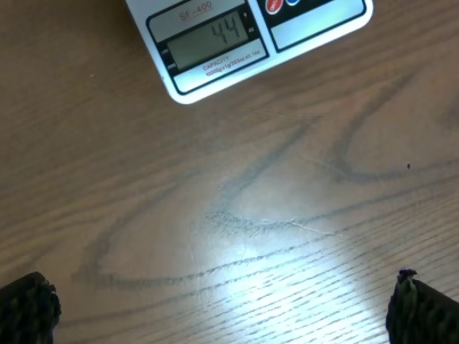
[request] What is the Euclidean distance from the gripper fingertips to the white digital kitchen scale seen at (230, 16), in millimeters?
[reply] 203
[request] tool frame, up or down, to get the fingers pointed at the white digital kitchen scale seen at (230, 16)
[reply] up
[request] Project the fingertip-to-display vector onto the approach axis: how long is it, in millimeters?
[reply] 193
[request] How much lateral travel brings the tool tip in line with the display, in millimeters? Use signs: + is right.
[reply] -4
